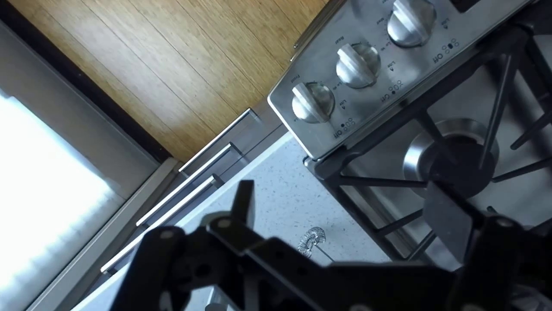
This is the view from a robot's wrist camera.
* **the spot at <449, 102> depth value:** 0.41 m
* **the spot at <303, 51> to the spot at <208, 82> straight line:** 1.04 m
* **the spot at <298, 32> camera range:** 1.26 m
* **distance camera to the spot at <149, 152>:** 1.49 m
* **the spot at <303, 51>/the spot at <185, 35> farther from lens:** the spot at <185, 35>
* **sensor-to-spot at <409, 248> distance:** 0.48 m
